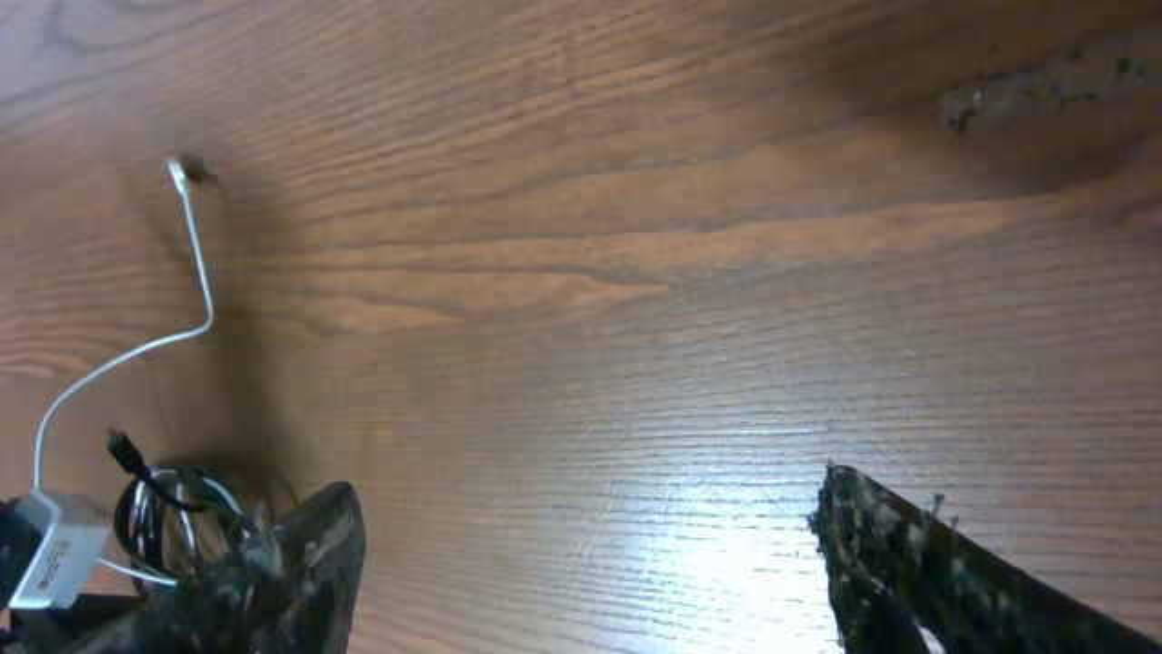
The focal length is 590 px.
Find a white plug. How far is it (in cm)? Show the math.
Pixel: (69, 524)
Edges: (57, 606), (64, 492)
Apparent size = √((64 − 57)² + (606 − 492)²) = 114 px
Physical size ≈ 4.9 cm
Depth = focal length × physical size ÷ apparent size = 590 × 4.9 ÷ 114 = 25.4 cm
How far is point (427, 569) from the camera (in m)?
0.299
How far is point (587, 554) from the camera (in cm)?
25.6
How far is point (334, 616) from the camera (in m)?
0.085
